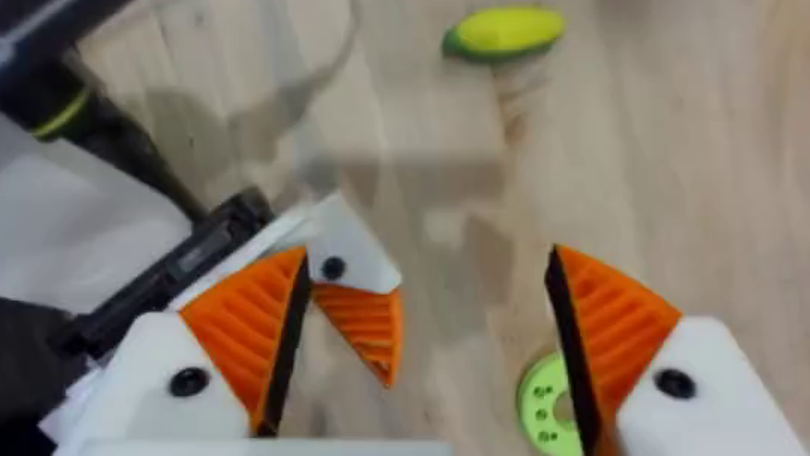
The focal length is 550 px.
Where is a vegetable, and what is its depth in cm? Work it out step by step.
Pixel: (502, 33)
Edges: (443, 37), (561, 32)
Apparent span = √((561 - 443)² + (37 - 32)²) = 118 px
Real span ≈ 8.8 cm
Distance from the camera = focal length · real span / apparent span = 550 · 8.8 / 118 = 41.0 cm
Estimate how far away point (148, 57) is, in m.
0.395
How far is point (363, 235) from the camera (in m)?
0.252
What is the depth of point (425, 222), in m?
0.437
